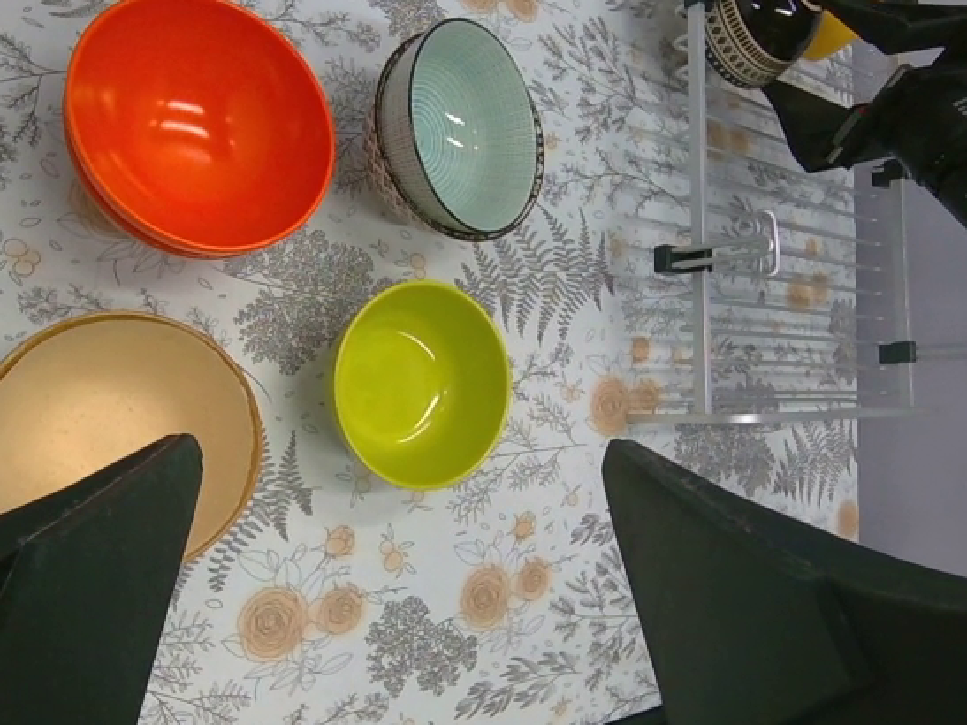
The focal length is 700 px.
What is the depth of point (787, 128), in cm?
53.6
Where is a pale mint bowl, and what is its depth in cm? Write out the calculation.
Location: (462, 135)
Edge pixels: (421, 38), (501, 232)
Size in pixels = √((501 − 421)² + (232 − 38)²) = 210 px
Physical size ≈ 10.9 cm
Distance = focal length × physical size / size in pixels = 700 × 10.9 / 210 = 36.3 cm
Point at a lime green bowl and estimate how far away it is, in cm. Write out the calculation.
Location: (423, 372)
Edge pixels: (421, 282), (421, 488)
Size in pixels = 488 − 282 = 206 px
Physical size ≈ 11.3 cm
Distance = focal length × physical size / size in pixels = 700 × 11.3 / 206 = 38.4 cm
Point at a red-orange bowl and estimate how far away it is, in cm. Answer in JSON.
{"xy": [198, 115], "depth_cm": 31.4}
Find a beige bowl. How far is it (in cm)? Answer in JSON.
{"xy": [108, 382], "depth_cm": 32.5}
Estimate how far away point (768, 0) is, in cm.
47.7
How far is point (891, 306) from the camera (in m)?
0.72
